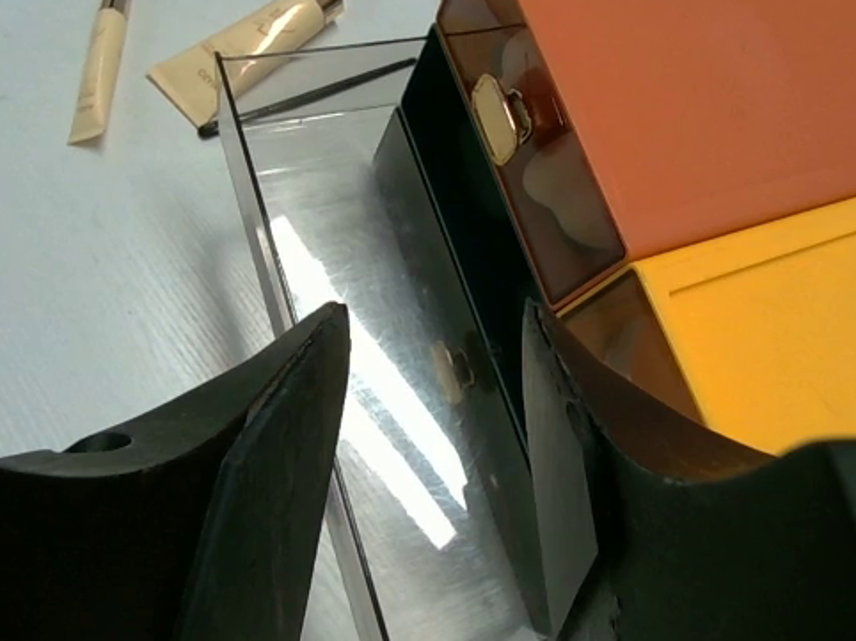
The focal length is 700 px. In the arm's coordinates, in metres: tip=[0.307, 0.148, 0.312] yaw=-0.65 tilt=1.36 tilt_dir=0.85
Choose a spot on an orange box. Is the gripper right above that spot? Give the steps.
Orange box: at (695, 57)
Going straight down, the gripper lands at: (279, 486)
Gap right in the image ≈ 0.134 m
Gap up in the image ≈ 0.161 m
Image right, in the arm's axes = (cos(yaw), sin(yaw)) = (cos(-0.65), sin(-0.65)) = (0.796, -0.605)
Image up, in the arm's axes = (-sin(yaw), cos(yaw)) = (0.605, 0.796)
Move = gap right · image right + gap up · image up = 0.134 · (0.796, -0.605) + 0.161 · (0.605, 0.796) = (0.204, 0.047) m
New position = tip + move = (0.307, 0.148) + (0.204, 0.047) = (0.511, 0.195) m
Distance to move = √(0.204² + 0.047²) = 0.209 m
Lined up (within 0.02 m)? 0.209 ≥ 0.02, so no
